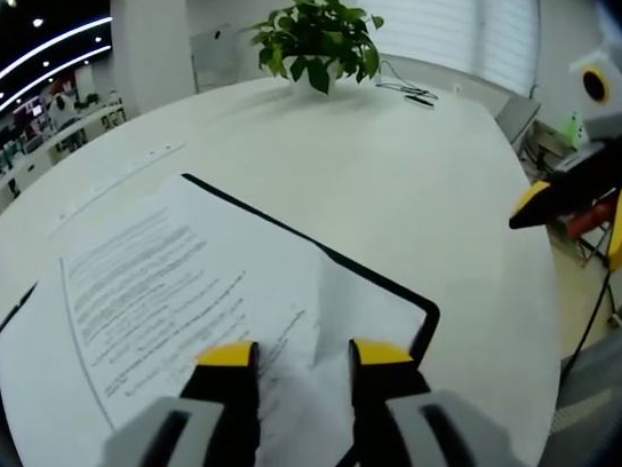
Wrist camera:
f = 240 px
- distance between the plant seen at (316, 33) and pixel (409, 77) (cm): 171.8
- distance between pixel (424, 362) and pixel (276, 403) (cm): 8.9
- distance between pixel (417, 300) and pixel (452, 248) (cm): 7.1
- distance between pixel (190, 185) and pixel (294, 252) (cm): 15.9
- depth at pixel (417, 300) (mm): 150
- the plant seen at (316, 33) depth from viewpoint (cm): 46.5
